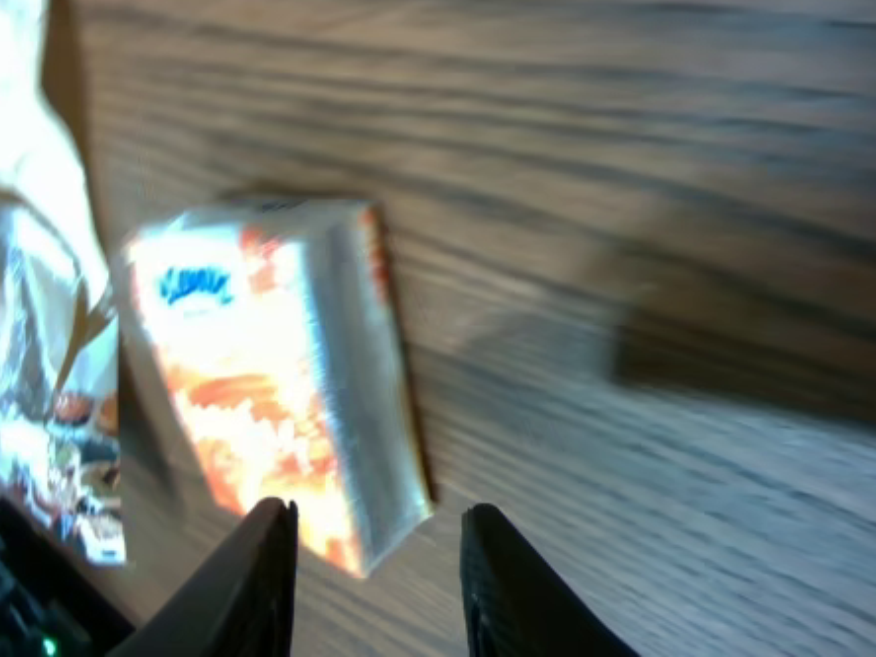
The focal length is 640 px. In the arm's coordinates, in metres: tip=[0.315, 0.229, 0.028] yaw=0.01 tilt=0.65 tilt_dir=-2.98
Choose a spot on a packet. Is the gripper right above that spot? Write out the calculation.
Packet: pixel (259, 283)
Going straight down, the gripper lands at: (502, 405)
Error right in the picture ~ -0.037 m
Error up in the picture ~ 0.024 m
Picture right, in the arm's axes = (cos(yaw), sin(yaw)) = (cos(0.01), sin(0.01)) = (1.000, 0.010)
Picture up, in the arm's axes = (-sin(yaw), cos(yaw)) = (-0.010, 1.000)
Move = error right * picture right + error up * picture up = -0.037 * (1.000, 0.010) + 0.024 * (-0.010, 1.000) = (-0.037, 0.024) m
New position = tip + move = (0.315, 0.229) + (-0.037, 0.024) = (0.278, 0.253) m
Length of the move = sqrt((-0.037)**2 + 0.024**2) = 0.044 m
Lined up (within 0.02 m)? 0.044 >= 0.02, so no
